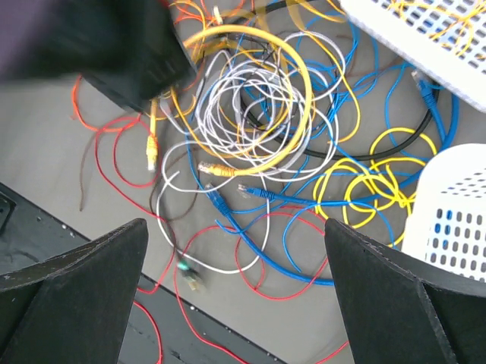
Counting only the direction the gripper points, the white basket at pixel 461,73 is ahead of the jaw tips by 5.0 inches.
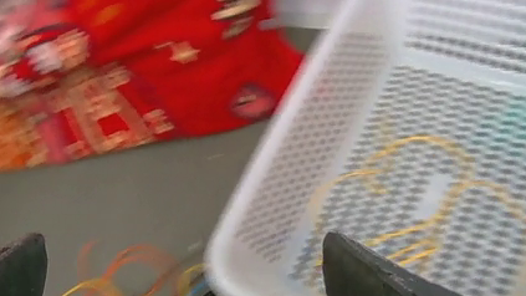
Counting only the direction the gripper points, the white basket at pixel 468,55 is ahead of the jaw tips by 12.6 inches.
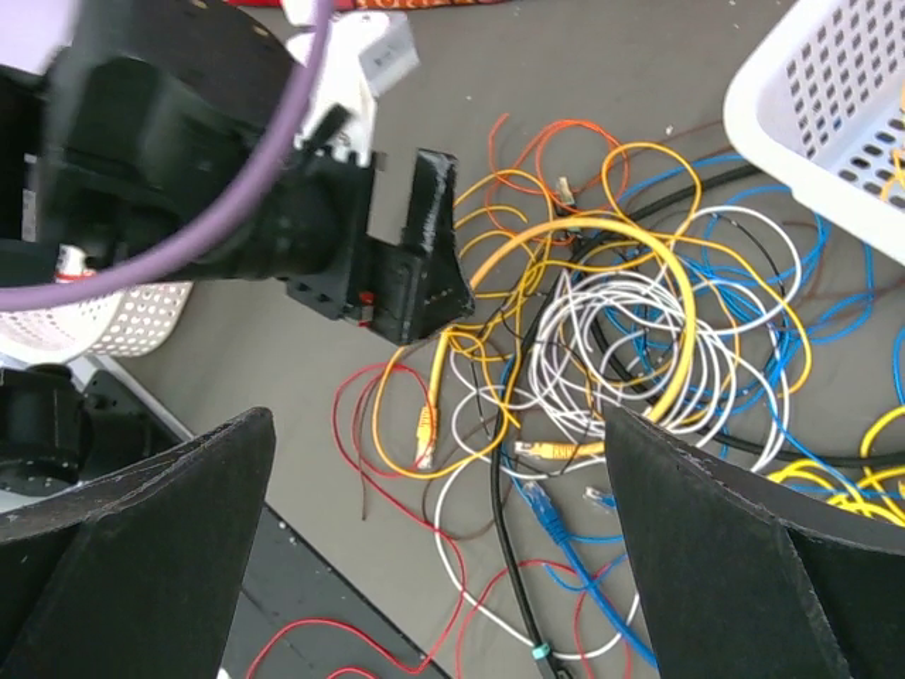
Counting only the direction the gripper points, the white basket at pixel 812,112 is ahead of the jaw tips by 8.5 inches.
